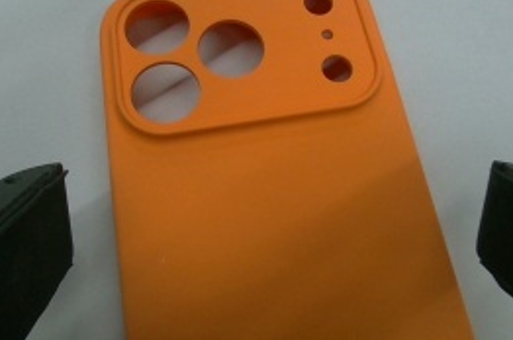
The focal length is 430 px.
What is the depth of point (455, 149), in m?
0.12
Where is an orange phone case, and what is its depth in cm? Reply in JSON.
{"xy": [284, 202], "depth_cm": 10.0}
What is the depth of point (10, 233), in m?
0.07
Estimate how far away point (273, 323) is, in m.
0.09
